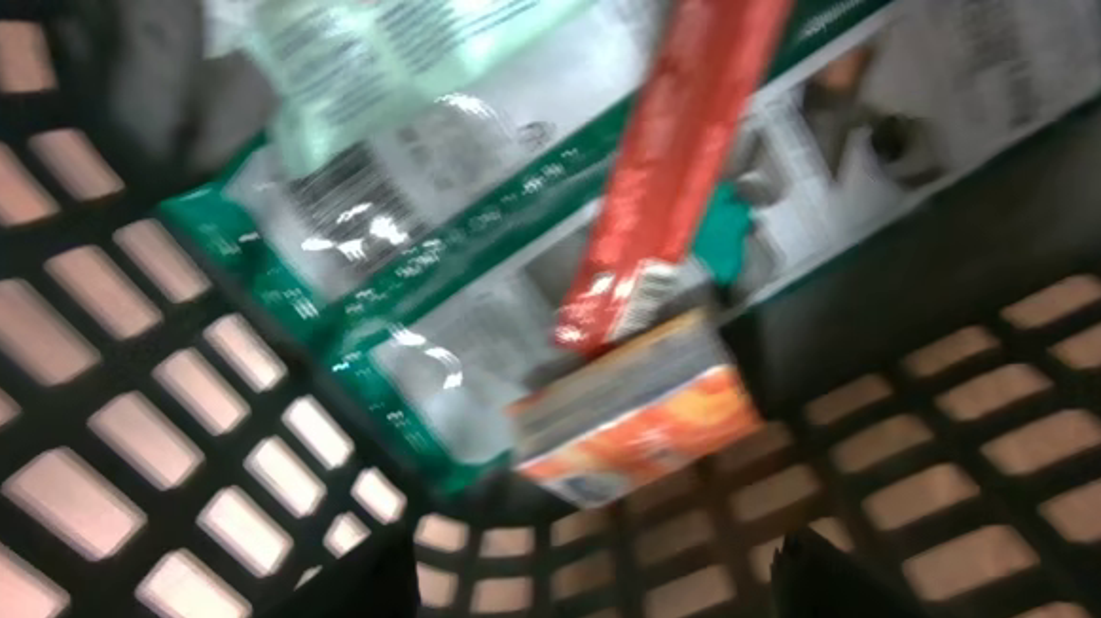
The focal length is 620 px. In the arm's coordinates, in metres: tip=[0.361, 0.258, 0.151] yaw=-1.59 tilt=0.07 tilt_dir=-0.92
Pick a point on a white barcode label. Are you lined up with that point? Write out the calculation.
White barcode label: at (654, 287)
Spot straight below the gripper: (568, 301)
Error right in the picture ≈ 0.027 m
Error up in the picture ≈ 0.006 m
Picture right, in the arm's axes = (cos(yaw), sin(yaw)) = (cos(-1.59), sin(-1.59)) = (-0.019, -1.000)
Picture up, in the arm's axes = (-sin(yaw), cos(yaw)) = (1.000, -0.019)
Move = error right × picture right + error up × picture up = 0.027 × (-0.019, -1.000) + 0.006 × (1.000, -0.019) = (0.005, -0.027) m
New position = tip + move = (0.361, 0.258) + (0.005, -0.027) = (0.366, 0.231) m
Length of the move = √(0.005² + (-0.027)²) = 0.027 m
Lined up (within 0.02 m)? 0.027 ≥ 0.02, so no
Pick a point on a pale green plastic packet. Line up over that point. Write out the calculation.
Pale green plastic packet: at (364, 59)
Spot straight below the gripper: (568, 301)
Error right in the picture ≈ -0.053 m
Error up in the picture ≈ 0.072 m
Picture right, in the arm's axes = (cos(yaw), sin(yaw)) = (cos(-1.59), sin(-1.59)) = (-0.019, -1.000)
Picture up, in the arm's axes = (-sin(yaw), cos(yaw)) = (1.000, -0.019)
Move = error right × picture right + error up × picture up = -0.053 × (-0.019, -1.000) + 0.072 × (1.000, -0.019) = (0.073, 0.052) m
New position = tip + move = (0.361, 0.258) + (0.073, 0.052) = (0.434, 0.310) m
Length of the move = √(0.073² + 0.052²) = 0.090 m
Lined up before the move (within 0.02 m)? 0.090 ≥ 0.02, so no
